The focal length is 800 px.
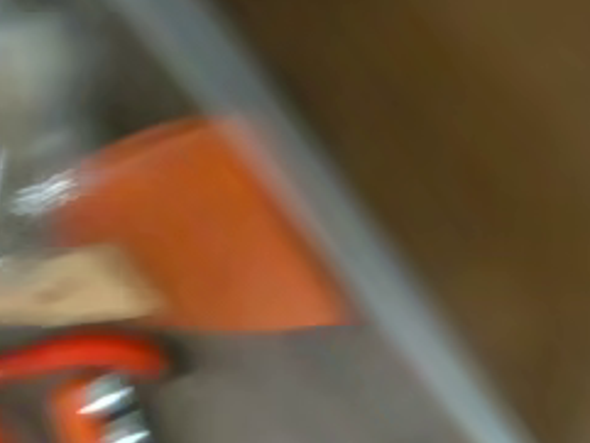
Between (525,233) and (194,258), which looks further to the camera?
(525,233)

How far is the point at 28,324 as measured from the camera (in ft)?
1.008

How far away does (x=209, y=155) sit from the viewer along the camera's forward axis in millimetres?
221

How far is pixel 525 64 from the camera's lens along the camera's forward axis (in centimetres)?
28.4

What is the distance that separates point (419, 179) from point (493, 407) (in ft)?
0.290

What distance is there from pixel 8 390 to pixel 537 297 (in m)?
0.195

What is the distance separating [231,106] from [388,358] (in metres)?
0.107

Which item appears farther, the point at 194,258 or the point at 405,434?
the point at 405,434

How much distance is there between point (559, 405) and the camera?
28.0 cm

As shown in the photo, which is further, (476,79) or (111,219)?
(476,79)

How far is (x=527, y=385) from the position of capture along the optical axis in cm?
28.2

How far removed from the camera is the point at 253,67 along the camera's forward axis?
29.9 cm

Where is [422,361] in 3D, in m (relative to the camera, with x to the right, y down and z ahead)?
(0.047, 0.051, 0.288)

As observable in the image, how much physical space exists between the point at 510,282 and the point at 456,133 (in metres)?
0.058

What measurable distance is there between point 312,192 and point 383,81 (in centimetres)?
4.7

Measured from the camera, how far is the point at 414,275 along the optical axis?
0.289 meters

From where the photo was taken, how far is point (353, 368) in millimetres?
291

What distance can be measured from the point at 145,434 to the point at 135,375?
0.070ft

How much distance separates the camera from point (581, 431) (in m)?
0.279

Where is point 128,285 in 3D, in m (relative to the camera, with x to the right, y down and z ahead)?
(-0.049, 0.020, 0.259)

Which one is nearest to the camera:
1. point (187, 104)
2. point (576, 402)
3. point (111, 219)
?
point (111, 219)

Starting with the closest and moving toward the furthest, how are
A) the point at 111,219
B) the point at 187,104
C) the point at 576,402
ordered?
the point at 111,219, the point at 576,402, the point at 187,104

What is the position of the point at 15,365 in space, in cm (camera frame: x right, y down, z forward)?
(-9.5, 5.1, 30.0)
